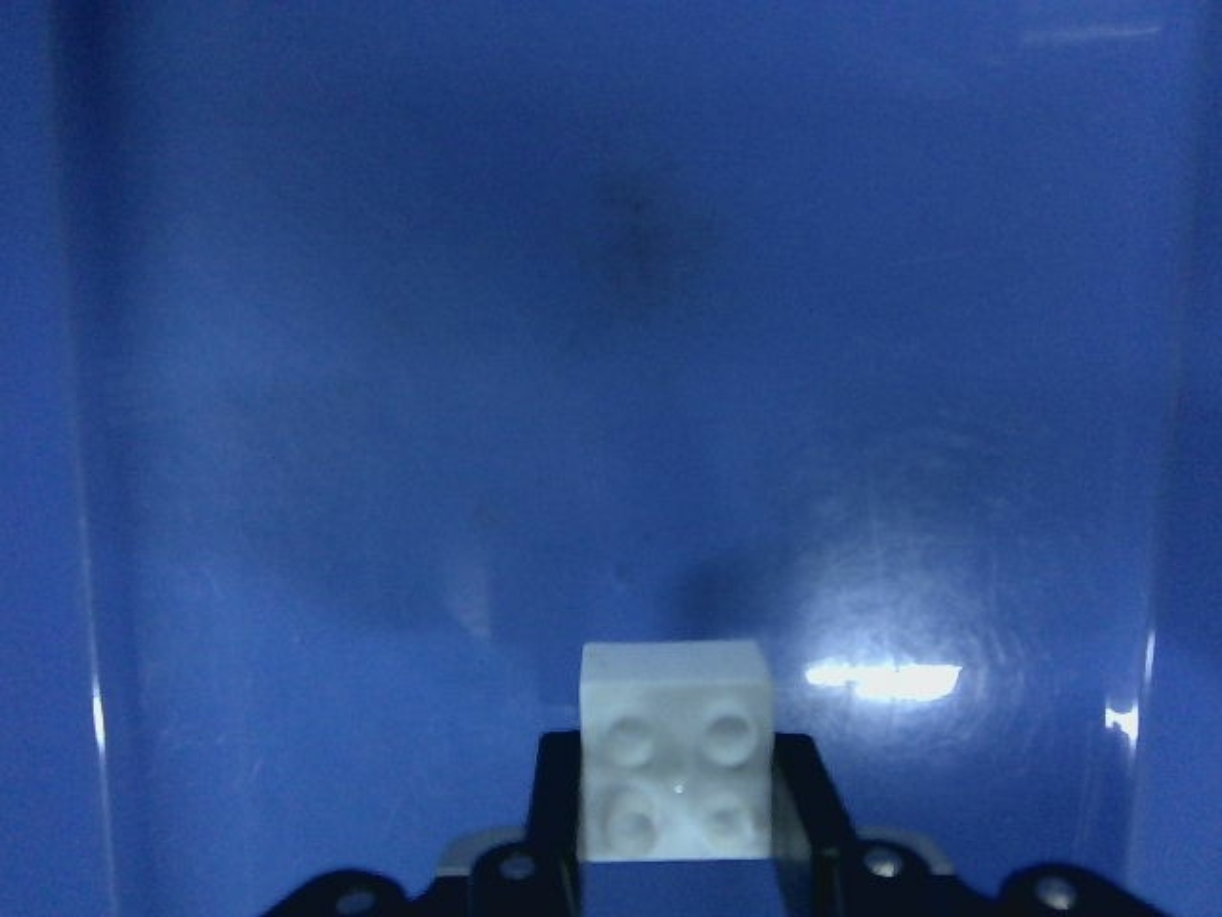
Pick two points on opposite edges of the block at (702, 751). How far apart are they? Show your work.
True size ≈ 3.0 cm
Endpoints: (583, 751), (770, 751)
Apparent size = 770 − 583 = 187 px
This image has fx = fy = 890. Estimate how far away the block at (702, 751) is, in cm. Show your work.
Distance from the camera = focal length × true size / apparent size = 890 × 3.0 / 187 = 14.3 cm
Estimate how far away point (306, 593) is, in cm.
18.6
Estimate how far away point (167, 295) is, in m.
0.177
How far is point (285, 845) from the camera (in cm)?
19.3
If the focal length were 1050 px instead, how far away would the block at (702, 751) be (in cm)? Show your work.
Distance from the camera = focal length × true size / apparent size = 1050 × 3.0 / 187 = 16.8 cm
